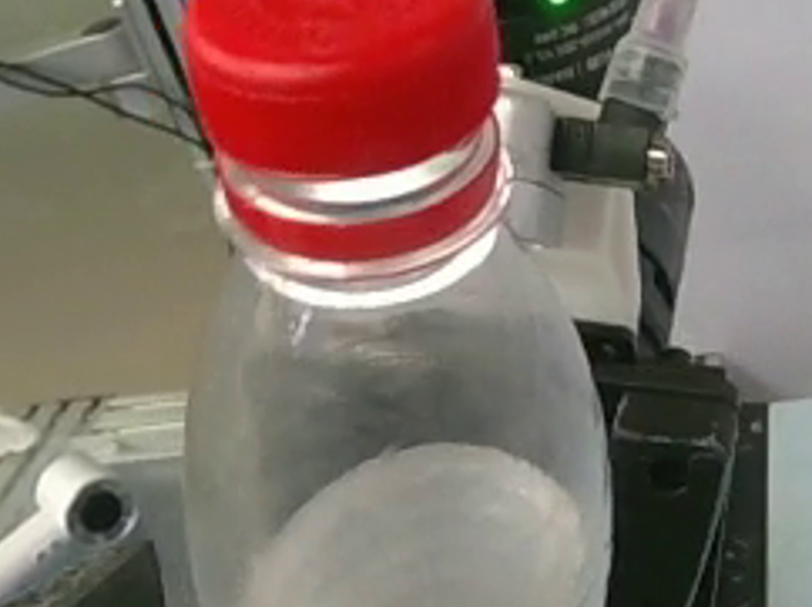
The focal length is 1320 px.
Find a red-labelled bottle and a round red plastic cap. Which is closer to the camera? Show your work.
Red-labelled bottle: pixel (397, 474), depth ≈ 16.2 cm
Round red plastic cap: pixel (340, 38), depth ≈ 13.0 cm
Comparison: 13.0 < 16.2
Closer to the camera: round red plastic cap
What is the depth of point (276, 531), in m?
0.167
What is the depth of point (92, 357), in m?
1.097
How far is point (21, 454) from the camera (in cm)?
103.0
